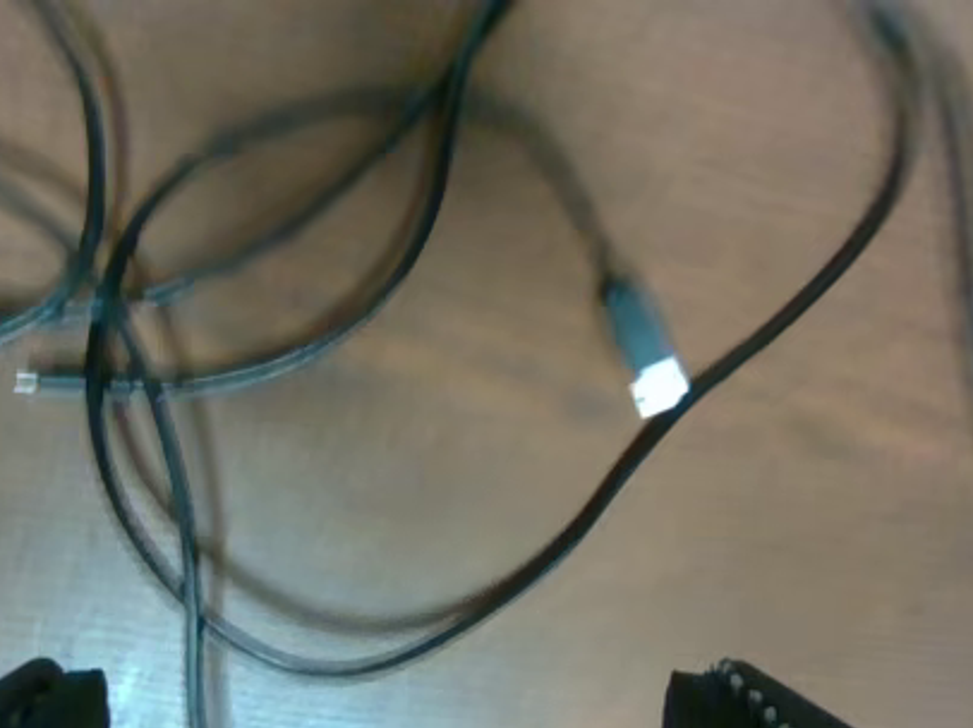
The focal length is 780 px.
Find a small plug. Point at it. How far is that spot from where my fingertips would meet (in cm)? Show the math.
Where the fingertips would meet: pixel (384, 708), depth ~ 9.5 cm
Small plug: pixel (660, 384), depth ~ 25.6 cm
Ahead = object depth - fingertip depth = 25.6 - 9.5 = 16.1 cm
Right of the fingertips ~ 8.9 cm
Down from the fingertips ~ -5.0 cm
Straight-line distance = sqrt(ahead**2 + right**2 + down**2) = sqrt(16.1**2 + 8.9**2 + (-5.0)**2) = 19.1 cm
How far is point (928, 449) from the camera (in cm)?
27.3
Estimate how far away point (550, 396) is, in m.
0.252
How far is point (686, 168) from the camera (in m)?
0.258
